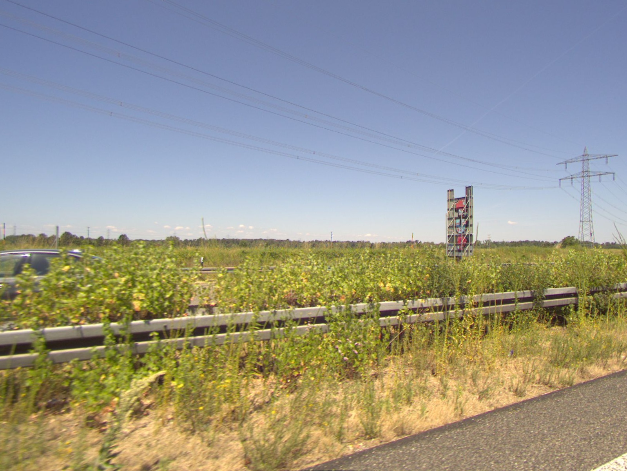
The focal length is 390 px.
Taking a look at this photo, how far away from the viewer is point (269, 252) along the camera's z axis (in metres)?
28.2

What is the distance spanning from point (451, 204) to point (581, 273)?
3109 cm

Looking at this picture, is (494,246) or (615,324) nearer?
(615,324)

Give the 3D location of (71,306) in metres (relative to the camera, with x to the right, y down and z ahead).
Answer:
(-2.09, 0.59, 3.44)

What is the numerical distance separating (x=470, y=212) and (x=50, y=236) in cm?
3105

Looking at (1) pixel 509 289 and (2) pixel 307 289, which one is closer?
(2) pixel 307 289

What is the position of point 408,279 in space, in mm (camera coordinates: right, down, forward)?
(1255, 553, 5020)

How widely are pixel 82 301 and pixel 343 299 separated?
8.16ft

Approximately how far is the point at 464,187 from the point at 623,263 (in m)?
28.0

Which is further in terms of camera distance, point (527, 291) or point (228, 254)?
point (228, 254)

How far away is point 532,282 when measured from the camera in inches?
251

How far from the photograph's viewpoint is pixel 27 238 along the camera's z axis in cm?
2249

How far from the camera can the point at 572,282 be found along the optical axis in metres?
6.99

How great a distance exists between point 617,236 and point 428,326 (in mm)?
8105

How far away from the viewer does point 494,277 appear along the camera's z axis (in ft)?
19.5

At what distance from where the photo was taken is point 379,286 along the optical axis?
480cm

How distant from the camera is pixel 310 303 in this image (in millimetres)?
4450

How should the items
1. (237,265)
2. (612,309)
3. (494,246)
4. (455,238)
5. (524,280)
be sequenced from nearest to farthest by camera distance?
(237,265) < (524,280) < (612,309) < (455,238) < (494,246)

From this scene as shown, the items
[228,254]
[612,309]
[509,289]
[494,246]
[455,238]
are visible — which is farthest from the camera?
[494,246]

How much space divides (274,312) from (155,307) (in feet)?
3.78

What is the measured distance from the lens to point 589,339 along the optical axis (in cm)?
496

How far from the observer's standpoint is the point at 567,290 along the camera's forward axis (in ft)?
22.5

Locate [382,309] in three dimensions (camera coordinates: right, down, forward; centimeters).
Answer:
(88, 89, 480)
